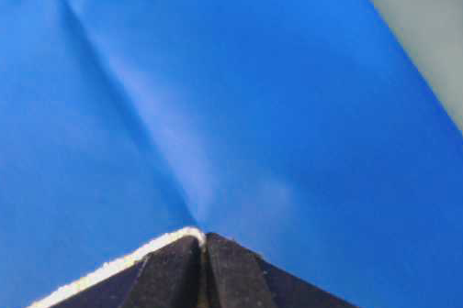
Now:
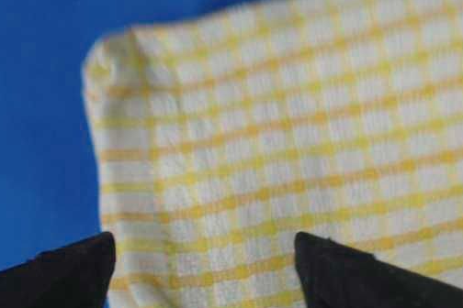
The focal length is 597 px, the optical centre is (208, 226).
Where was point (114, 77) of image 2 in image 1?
out of view
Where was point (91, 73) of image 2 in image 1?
out of view
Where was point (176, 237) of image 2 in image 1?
out of view
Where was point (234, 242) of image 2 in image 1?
out of view
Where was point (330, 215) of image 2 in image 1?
out of view
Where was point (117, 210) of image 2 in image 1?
out of view
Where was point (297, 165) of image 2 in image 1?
out of view
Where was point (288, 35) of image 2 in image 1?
out of view
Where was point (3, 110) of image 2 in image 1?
out of view
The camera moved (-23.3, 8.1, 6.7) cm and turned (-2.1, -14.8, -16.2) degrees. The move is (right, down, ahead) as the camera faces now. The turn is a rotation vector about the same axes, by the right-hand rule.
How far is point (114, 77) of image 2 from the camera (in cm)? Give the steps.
Same point in image 1: out of view, so can't triangulate
Depth ≈ 24.6 cm
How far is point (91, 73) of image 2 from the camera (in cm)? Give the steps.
Same point in image 1: out of view, so can't triangulate
Depth ≈ 24.6 cm
